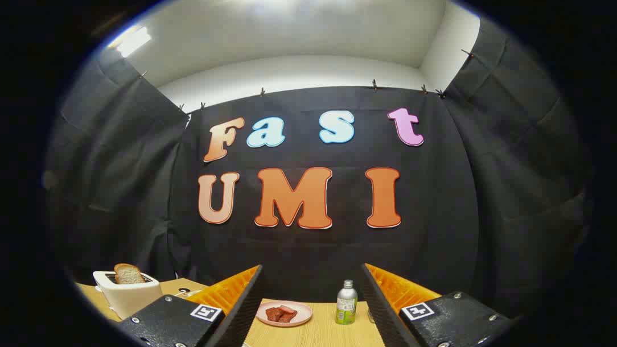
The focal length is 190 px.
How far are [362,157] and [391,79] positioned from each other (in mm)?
1231

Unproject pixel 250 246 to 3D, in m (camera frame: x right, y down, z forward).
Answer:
(-0.299, 0.414, 0.841)

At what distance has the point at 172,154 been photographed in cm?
117.5

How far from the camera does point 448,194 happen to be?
767 mm

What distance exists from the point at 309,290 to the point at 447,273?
70.3 cm

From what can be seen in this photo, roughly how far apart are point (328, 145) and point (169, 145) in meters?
1.215

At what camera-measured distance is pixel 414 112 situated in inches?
40.61

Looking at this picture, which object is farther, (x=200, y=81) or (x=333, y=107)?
(x=200, y=81)

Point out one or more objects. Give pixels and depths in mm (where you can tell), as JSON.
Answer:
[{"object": "wooden table", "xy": [321, 337]}, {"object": "pink plate", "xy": [284, 313], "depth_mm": 459}, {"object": "green label", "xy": [347, 304], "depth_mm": 403}, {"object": "white toaster", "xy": [129, 294]}]

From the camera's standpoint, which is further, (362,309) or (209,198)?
(209,198)

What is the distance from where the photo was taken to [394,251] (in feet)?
2.356

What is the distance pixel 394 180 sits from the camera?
85.4 cm

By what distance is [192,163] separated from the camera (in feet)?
3.765

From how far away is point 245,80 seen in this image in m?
1.609

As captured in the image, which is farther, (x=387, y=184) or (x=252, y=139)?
(x=252, y=139)

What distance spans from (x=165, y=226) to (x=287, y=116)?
1.164 m

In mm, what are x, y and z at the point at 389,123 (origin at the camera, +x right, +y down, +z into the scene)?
(472, -355, 1007)

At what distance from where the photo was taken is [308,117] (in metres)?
1.106
